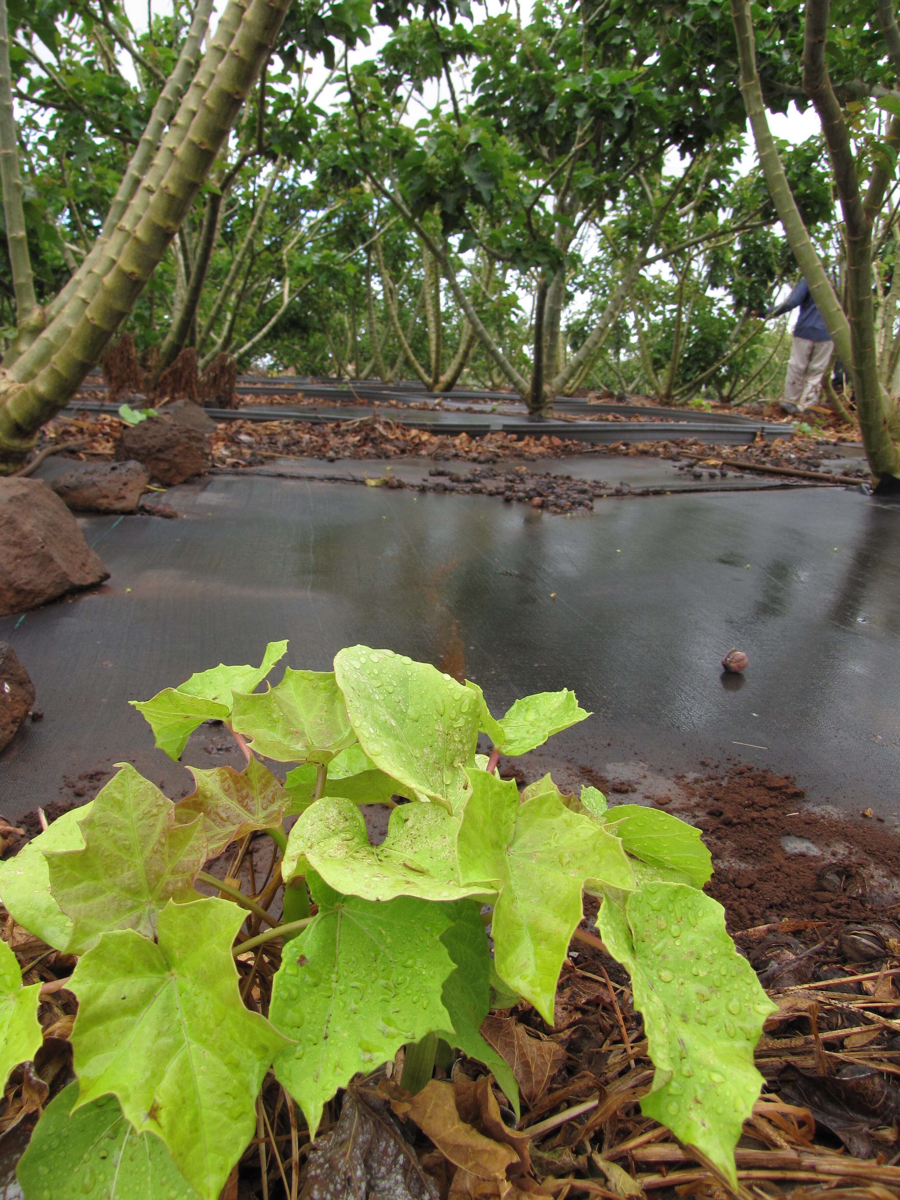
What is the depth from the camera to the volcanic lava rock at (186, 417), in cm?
386.9
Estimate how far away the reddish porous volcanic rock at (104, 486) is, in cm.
263.5
